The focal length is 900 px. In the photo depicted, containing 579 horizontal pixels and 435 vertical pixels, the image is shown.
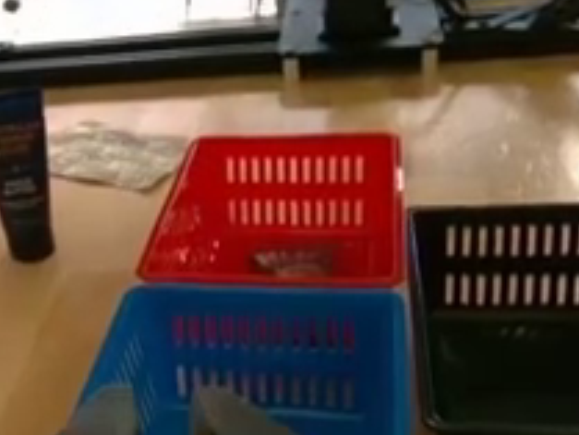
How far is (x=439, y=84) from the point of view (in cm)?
73.5

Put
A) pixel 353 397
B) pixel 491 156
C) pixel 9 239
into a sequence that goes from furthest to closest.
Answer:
1. pixel 491 156
2. pixel 9 239
3. pixel 353 397

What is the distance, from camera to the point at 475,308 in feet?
1.500

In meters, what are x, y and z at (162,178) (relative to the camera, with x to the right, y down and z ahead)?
(-0.089, -0.027, 0.616)

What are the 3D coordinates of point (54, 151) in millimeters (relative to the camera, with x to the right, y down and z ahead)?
(-179, -51, 667)

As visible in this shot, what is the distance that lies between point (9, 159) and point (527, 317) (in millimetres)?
282

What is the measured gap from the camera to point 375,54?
0.756 m

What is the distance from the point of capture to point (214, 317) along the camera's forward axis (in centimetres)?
35.3

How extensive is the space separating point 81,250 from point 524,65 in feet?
1.308

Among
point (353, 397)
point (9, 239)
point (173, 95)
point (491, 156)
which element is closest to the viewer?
point (353, 397)

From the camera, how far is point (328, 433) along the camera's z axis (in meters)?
0.359

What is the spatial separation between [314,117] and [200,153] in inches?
9.16

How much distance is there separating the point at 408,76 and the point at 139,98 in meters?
0.215

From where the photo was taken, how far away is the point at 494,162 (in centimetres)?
61.2

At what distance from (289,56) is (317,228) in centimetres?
30.7

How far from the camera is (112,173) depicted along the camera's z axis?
62.5 centimetres

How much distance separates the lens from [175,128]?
69.1cm

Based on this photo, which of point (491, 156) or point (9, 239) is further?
point (491, 156)

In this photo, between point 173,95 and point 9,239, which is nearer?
point 9,239

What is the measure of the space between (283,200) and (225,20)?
1.391ft

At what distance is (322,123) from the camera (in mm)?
684

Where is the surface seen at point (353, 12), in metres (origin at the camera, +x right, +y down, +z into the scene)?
(0.046, -0.165, 0.768)
